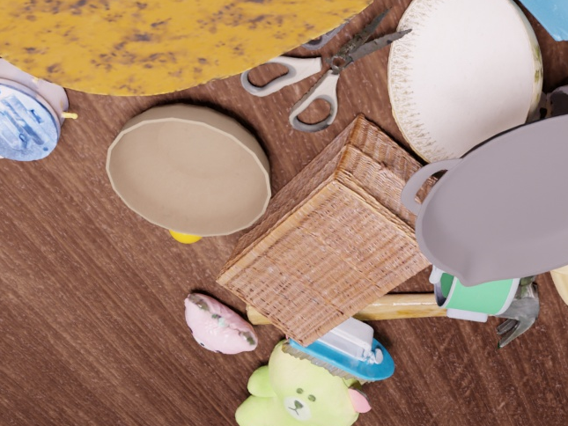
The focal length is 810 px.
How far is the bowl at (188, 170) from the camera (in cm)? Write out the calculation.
Edges: (105, 169), (269, 169)
True span: about 15.4 cm
Apparent span = 269 - 105 = 164 px
Distance = focal length * true span / apparent span = 810 * 15.4 / 164 = 76.1 cm
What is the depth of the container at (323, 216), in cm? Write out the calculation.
Edges: (261, 315), (420, 162)
True span: about 20.5 cm
Apparent span = sqrt((420 - 261)^2 + (315 - 162)^2) = 221 px
Distance = focal length * true span / apparent span = 810 * 20.5 / 221 = 75.1 cm
